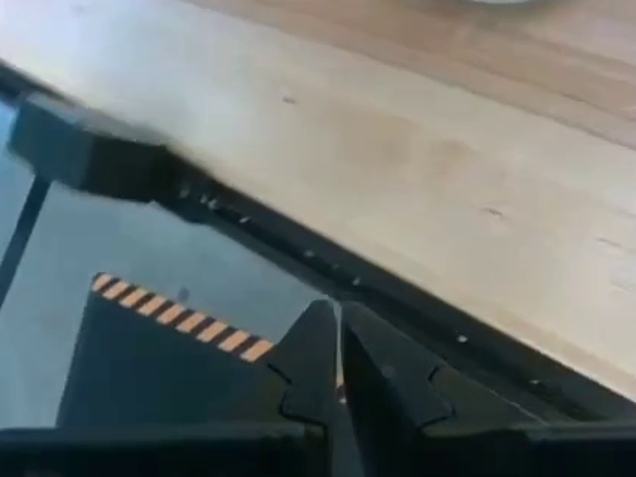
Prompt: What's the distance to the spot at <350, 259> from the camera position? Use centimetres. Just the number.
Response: 18.9

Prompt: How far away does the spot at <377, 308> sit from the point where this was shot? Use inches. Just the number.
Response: 7.3

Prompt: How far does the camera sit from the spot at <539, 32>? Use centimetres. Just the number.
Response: 16.9

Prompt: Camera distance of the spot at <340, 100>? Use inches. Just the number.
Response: 7.6

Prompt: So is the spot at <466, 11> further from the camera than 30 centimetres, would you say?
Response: no

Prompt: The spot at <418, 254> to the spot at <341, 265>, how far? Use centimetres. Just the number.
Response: 3.0

